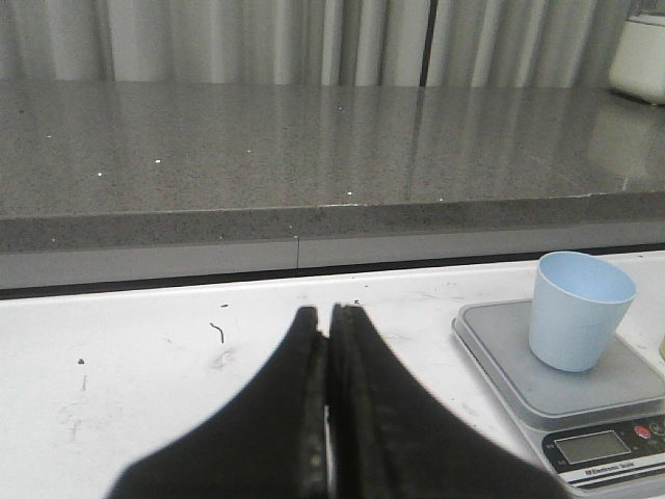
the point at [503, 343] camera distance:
19 in
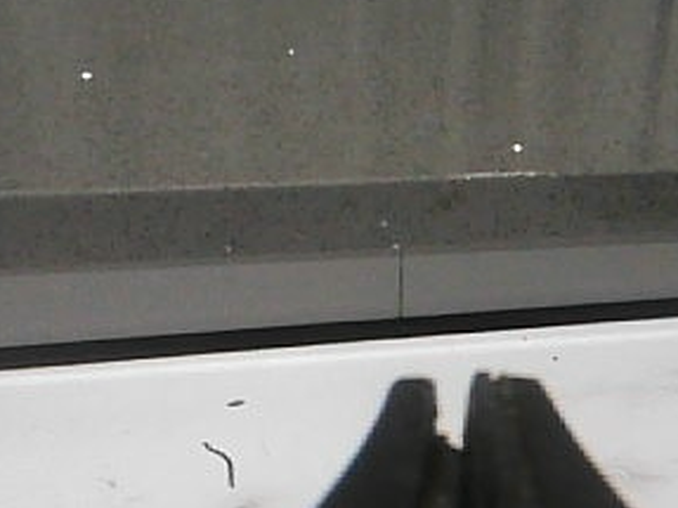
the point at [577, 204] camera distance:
24 in
